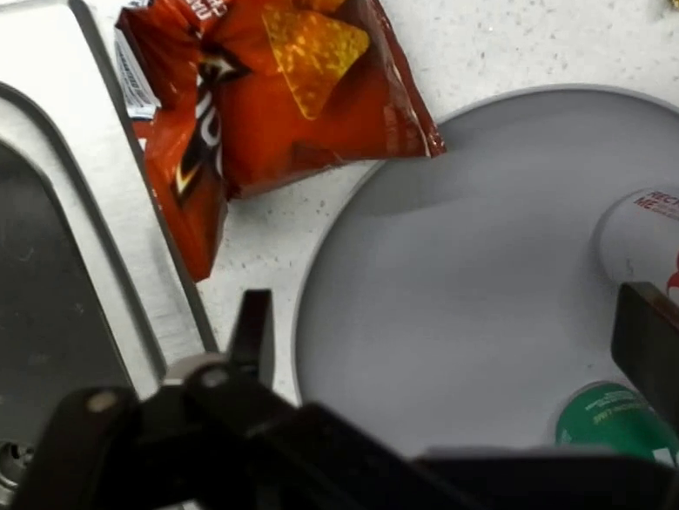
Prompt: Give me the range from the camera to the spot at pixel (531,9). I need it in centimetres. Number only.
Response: 30.2

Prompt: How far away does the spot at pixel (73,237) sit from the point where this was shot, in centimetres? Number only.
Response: 31.9

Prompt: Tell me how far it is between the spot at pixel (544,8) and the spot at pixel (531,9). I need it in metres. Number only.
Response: 0.006

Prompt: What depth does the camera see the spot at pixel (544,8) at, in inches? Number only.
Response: 11.9

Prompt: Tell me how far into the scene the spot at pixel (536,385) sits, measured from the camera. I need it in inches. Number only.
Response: 14.3

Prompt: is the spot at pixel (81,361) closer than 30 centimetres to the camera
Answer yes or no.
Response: no

